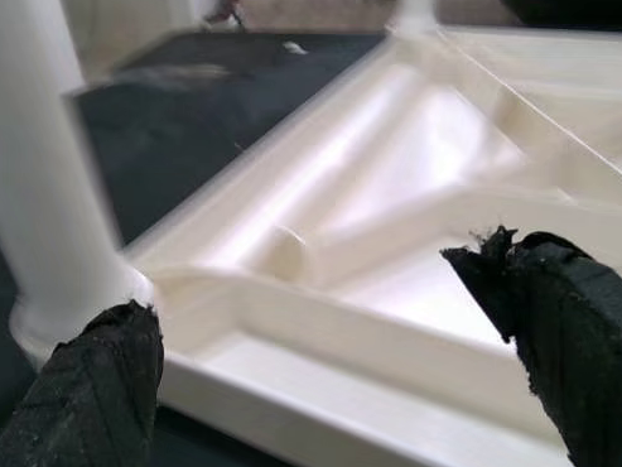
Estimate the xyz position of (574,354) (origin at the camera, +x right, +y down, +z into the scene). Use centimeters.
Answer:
(3.9, 1.8, 7.9)

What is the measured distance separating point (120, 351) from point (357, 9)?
0.911m

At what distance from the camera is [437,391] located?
17.9 cm

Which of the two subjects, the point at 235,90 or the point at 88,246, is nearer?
the point at 88,246

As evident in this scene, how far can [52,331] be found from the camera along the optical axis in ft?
0.576

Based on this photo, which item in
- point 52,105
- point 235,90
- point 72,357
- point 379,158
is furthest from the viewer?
point 235,90

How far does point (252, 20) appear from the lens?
3.030 feet

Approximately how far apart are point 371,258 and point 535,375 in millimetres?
139

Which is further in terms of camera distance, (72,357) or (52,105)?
(52,105)

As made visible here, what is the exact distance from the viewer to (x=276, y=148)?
0.286 metres

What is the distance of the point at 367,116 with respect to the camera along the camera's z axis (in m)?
0.366

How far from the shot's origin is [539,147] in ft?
1.033

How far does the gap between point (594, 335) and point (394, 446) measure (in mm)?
75

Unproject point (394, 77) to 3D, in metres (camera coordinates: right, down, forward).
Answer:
(0.069, -0.129, 0.435)

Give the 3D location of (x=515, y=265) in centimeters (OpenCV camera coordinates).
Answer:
(3.6, 0.6, 9.3)

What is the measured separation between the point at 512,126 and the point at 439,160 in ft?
0.230

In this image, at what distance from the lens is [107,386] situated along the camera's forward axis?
0.075 m

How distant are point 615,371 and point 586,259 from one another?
23mm

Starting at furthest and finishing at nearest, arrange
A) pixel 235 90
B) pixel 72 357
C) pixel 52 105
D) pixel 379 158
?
pixel 235 90 → pixel 379 158 → pixel 52 105 → pixel 72 357

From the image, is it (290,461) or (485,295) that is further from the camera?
(290,461)

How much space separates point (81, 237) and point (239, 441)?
0.086 meters

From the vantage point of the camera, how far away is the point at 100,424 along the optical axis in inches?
2.79

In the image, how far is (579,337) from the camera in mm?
78
